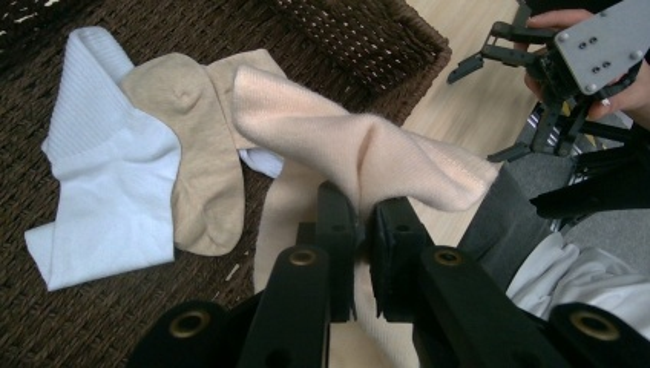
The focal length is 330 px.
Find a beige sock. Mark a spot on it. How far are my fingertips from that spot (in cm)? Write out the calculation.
Where the fingertips would meet: at (353, 206), depth ≈ 11.4 cm
Beige sock: at (167, 88), depth ≈ 25.2 cm
Ahead = object depth − fingertip depth = 25.2 − 11.4 = 13.8 cm
Right of the fingertips ≈ -12.9 cm
Down from the fingertips ≈ -8.1 cm
Distance = √(ahead² + right² + down²) = √(13.8² + (-12.9)² + (-8.1)²) = 20.6 cm
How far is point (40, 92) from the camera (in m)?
0.252
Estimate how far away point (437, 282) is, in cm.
6.3
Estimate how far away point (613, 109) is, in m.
0.289
